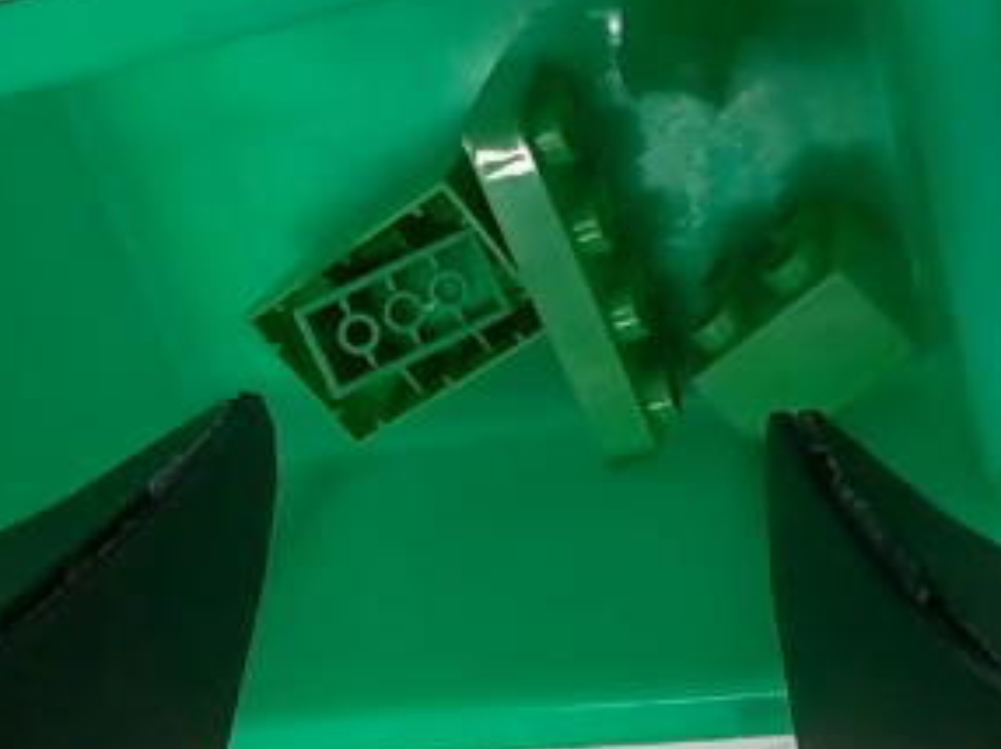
[request] How about the small green lego at <803, 330>, does it exceed 60 mm across?
A) No B) Yes
[reply] A)
[request] For this image, determine the depth of the small green lego at <803, 330>.
A) 212 mm B) 138 mm
[reply] A)
[request] Checking: how far is the green container from my camera right now?
A) 31 mm B) 115 mm C) 60 mm D) 220 mm
[reply] D)
